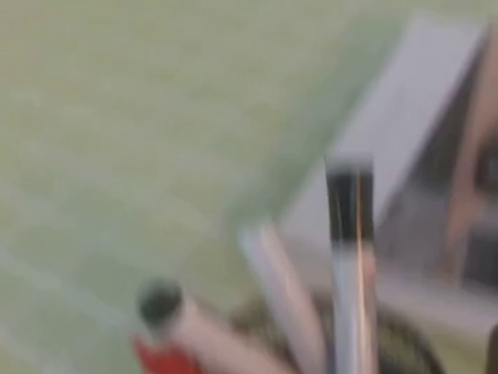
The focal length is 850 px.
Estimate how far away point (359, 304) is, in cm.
27.9
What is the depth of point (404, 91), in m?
0.513
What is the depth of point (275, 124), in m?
0.526
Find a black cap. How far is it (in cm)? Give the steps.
Location: (349, 179)
Opposite edges: (329, 202), (371, 202)
Apparent span = 371 - 329 = 42 px
Physical span ≈ 1.4 cm
Distance from the camera = focal length · physical span / apparent span = 850 · 1.4 / 42 = 28.3 cm
